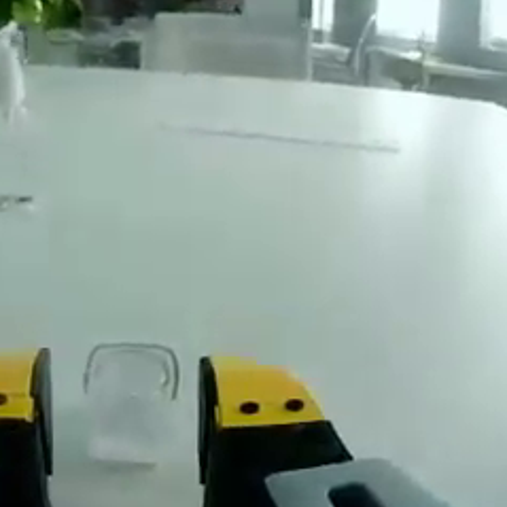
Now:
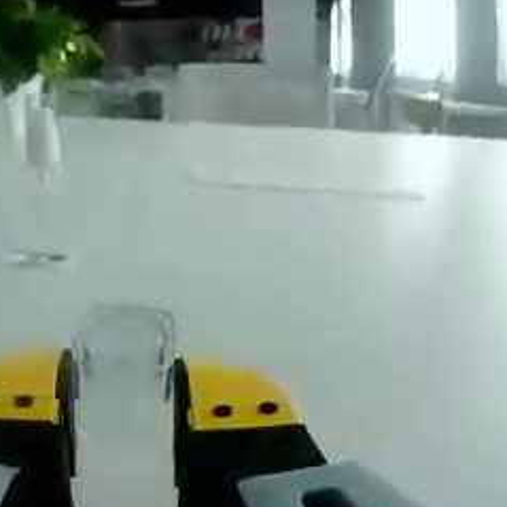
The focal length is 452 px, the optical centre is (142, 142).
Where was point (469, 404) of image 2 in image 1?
[451, 362]
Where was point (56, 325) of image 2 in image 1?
[19, 269]
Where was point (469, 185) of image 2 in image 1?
[450, 144]
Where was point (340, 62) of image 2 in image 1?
[321, 18]
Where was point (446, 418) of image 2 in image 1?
[427, 376]
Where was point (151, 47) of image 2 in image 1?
out of view
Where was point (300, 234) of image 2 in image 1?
[275, 181]
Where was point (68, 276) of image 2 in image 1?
[35, 220]
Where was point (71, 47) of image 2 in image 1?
out of view
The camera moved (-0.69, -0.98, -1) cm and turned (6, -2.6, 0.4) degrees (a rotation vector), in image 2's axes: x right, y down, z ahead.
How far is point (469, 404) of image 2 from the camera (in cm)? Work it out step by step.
Same point in image 1: (451, 362)
Lens distortion: too large to triangulate
Depth ≈ 13.8 cm
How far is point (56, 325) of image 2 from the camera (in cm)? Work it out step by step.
Same point in image 1: (19, 269)
Lens distortion: too large to triangulate
Depth ≈ 23.7 cm
